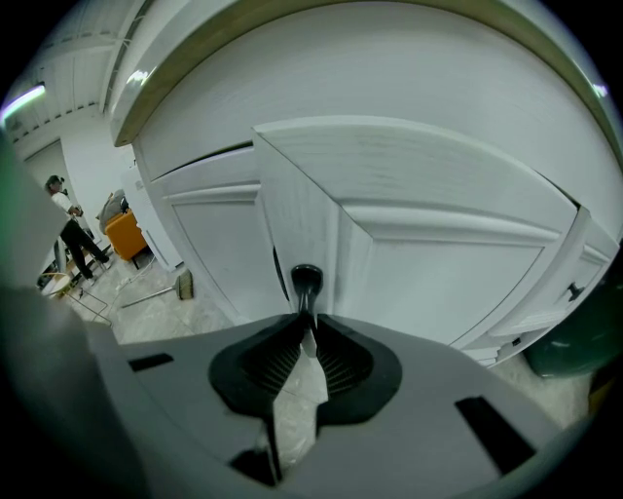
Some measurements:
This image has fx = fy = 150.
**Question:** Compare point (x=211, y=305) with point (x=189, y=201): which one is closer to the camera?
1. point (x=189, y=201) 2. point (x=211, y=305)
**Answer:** 1.

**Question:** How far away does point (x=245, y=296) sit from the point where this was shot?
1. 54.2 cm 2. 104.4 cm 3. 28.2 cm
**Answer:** 3.

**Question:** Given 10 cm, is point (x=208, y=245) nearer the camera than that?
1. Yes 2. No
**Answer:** 2.

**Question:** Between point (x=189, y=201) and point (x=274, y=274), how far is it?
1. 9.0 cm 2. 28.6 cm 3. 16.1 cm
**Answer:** 3.

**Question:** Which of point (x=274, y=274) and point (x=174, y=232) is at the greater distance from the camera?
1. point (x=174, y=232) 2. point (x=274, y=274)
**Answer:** 1.

